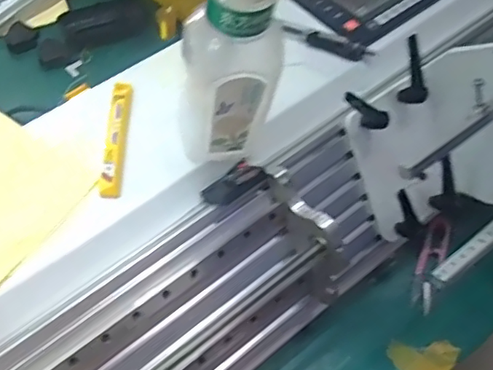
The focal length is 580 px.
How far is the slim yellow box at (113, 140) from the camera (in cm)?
43.5
